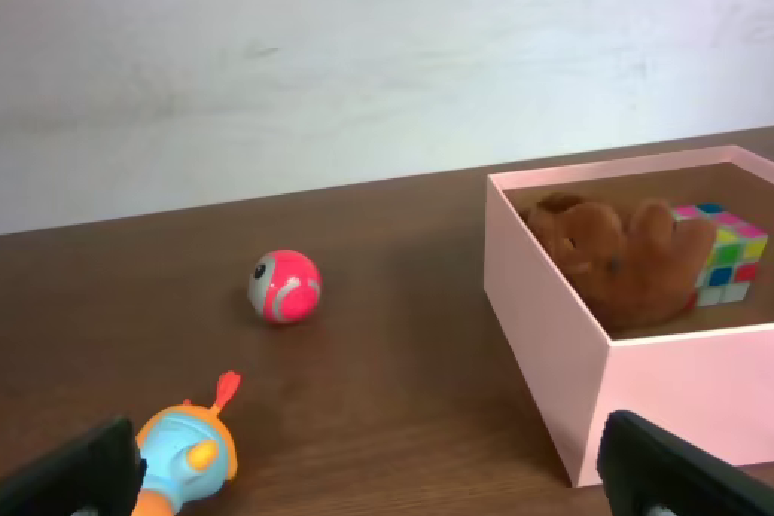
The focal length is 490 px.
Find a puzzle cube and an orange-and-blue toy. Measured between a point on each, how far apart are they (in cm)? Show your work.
Puzzle cube: pixel (728, 272), depth ≈ 34.3 cm
Orange-and-blue toy: pixel (186, 445), depth ≈ 24.8 cm
Offset in the image plane ≈ 36.1 cm
Depth offset = 34.3 - 24.8 = 9.5 cm
Distance = sqrt(offset in the image plane^2 + depth offset^2) = sqrt(36.1^2 + 9.5^2) = 37.3 cm
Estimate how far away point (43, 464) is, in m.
0.07
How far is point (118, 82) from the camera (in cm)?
53.3
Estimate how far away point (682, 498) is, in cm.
7.2
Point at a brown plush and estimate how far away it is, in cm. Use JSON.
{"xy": [630, 255], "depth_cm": 32.1}
